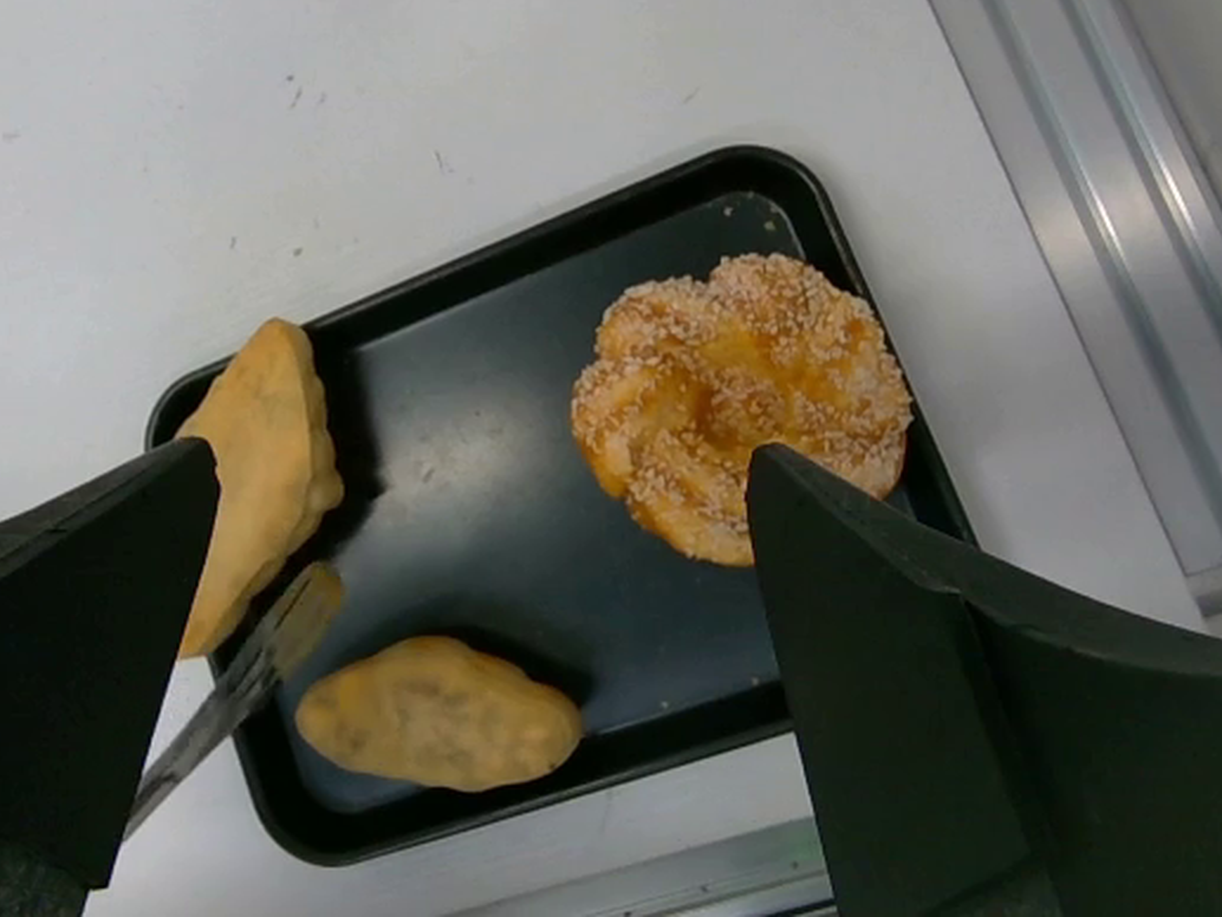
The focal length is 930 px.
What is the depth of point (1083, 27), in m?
0.40
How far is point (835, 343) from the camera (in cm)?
33.3
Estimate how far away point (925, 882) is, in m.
0.08
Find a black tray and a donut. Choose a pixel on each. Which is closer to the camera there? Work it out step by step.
Black tray: at (478, 532), depth ≈ 43.6 cm
Donut: at (757, 355), depth ≈ 34.9 cm
Depths: 34.9 < 43.6
Closer: donut
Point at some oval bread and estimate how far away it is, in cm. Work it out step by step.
Pixel: (436, 714)
Opposite edges: (313, 687), (577, 740)
Apparent size = √((577 - 313)² + (740 - 687)²) = 269 px
Real size ≈ 12.3 cm
Depth = focal length × real size / apparent size = 930 × 12.3 / 269 = 42.5 cm
